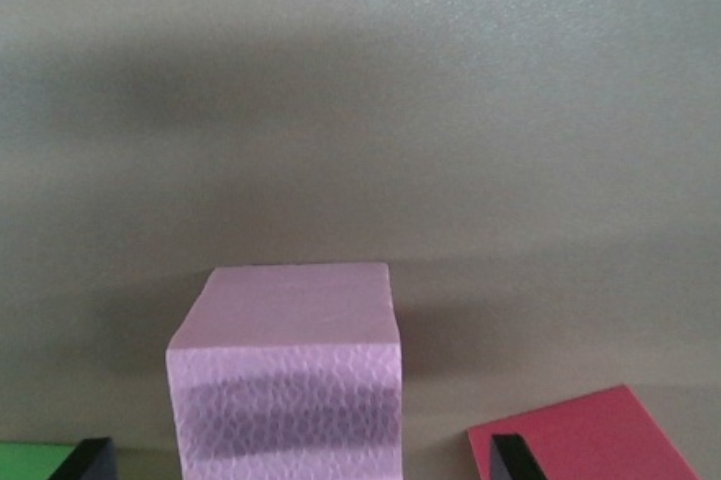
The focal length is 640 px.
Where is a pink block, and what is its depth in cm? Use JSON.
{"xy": [295, 416], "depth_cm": 16.2}
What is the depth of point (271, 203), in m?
0.21
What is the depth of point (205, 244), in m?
0.22
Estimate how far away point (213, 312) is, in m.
0.18
